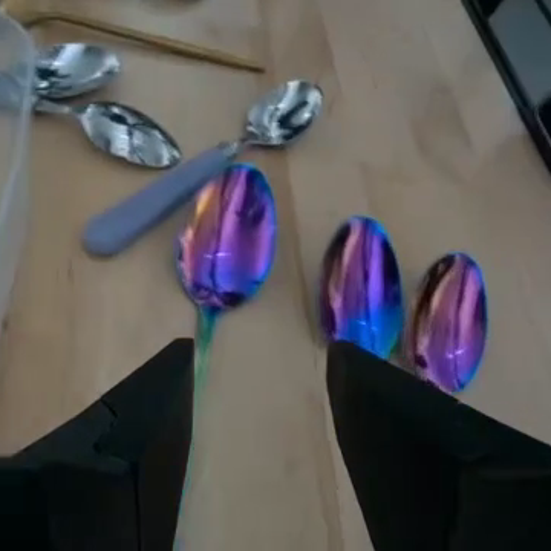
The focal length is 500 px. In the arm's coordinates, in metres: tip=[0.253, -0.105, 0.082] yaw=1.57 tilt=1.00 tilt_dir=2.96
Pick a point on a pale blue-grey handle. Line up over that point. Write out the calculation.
Pale blue-grey handle: at (129, 219)
Going straight down, the gripper lands at: (189, 466)
Offset right in the image ≈ -0.033 m
Offset up in the image ≈ 0.098 m
Image right, in the arm's axes = (cos(yaw), sin(yaw)) = (cos(1.57), sin(1.57)) = (0.001, 1.000)
Image up, in the arm's axes = (-sin(yaw), cos(yaw)) = (-1.000, 0.001)
Move = offset right * image right + offset up * image up = -0.033 * (0.001, 1.000) + 0.098 * (-1.000, 0.001) = (-0.098, -0.033) m
New position = tip + move = (0.253, -0.105) + (-0.098, -0.033) = (0.155, -0.138) m
Length of the move = sqrt((-0.098)^2 + (-0.033)^2) = 0.103 m
Lined up to begin with (within 0.02 m)? 0.103 >= 0.02, so no
